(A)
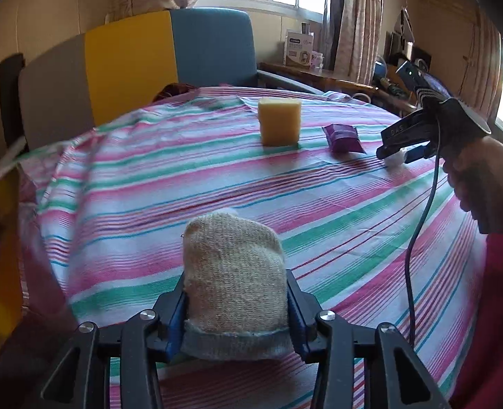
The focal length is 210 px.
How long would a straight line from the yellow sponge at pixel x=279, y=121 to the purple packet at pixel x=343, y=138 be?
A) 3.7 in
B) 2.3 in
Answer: A)
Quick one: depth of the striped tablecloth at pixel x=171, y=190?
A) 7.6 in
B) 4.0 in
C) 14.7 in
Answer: A)
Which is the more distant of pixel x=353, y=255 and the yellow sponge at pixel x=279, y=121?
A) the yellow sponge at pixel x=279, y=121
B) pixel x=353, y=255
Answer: A)
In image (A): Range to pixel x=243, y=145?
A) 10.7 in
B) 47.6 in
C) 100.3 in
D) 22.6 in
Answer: A)
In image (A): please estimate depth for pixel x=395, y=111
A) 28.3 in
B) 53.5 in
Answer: B)
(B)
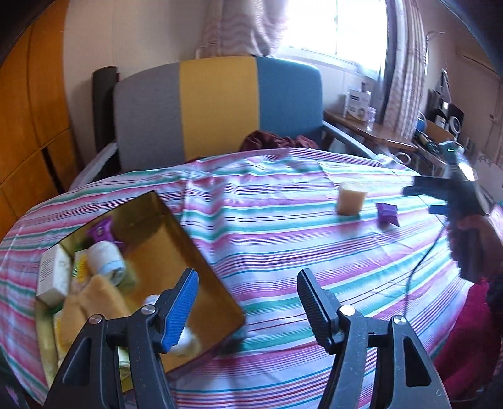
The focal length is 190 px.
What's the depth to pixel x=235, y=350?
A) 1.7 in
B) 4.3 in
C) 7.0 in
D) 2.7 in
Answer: C)
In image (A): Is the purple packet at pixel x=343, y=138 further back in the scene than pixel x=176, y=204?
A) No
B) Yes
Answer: B)
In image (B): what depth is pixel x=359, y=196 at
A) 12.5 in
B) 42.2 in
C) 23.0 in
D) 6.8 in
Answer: A)
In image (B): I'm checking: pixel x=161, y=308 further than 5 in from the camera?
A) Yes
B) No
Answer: B)
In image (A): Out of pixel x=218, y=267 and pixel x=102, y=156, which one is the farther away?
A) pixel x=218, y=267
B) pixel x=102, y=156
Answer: B)
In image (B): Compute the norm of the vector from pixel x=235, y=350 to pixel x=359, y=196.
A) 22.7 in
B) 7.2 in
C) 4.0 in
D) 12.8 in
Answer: D)
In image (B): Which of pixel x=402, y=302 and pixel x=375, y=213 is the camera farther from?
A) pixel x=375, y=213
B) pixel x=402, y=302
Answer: A)
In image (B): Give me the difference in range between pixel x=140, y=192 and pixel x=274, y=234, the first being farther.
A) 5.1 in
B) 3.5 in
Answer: B)
